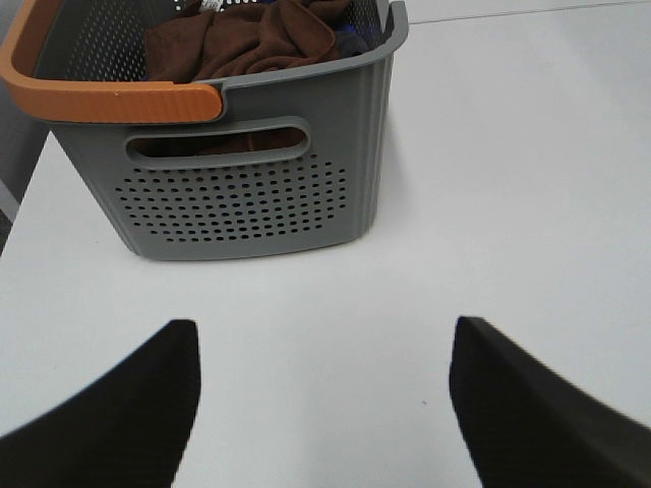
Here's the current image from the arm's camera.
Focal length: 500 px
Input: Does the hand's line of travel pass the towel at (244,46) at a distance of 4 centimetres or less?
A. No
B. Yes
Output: A
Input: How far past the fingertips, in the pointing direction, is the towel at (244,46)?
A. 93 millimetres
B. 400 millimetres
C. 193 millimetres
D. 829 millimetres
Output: B
